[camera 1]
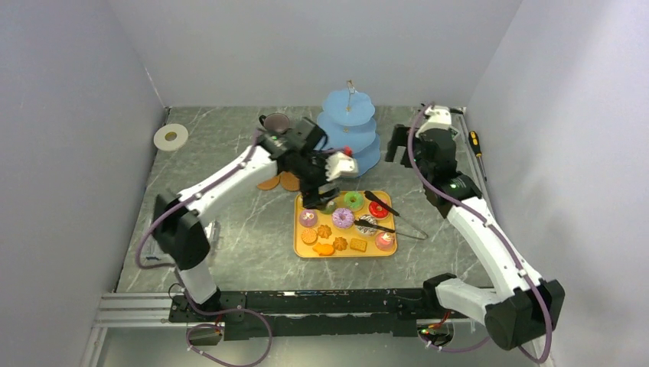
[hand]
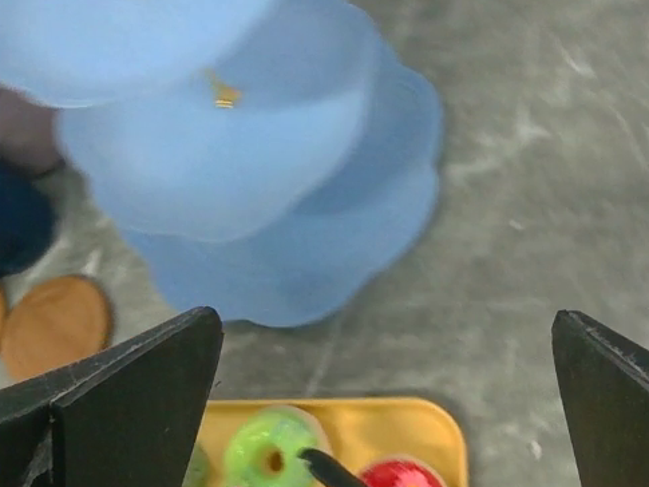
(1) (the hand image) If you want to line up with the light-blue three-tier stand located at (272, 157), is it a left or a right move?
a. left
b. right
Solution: a. left
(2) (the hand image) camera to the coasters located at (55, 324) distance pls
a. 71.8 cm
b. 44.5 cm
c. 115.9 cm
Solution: b. 44.5 cm
